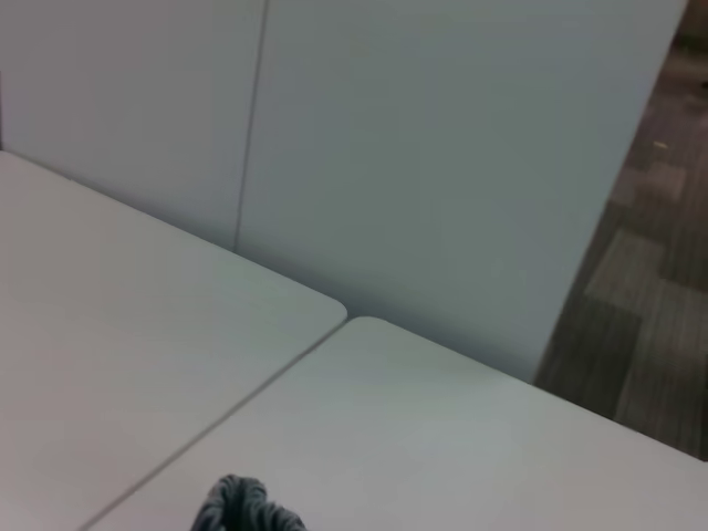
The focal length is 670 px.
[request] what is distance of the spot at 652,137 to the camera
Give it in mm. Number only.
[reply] 4284
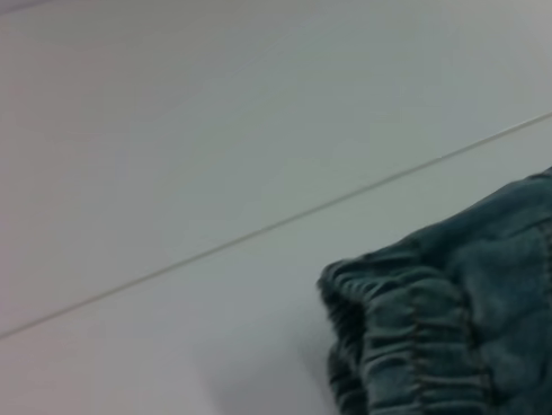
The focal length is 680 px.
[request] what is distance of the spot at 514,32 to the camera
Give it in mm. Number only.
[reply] 521
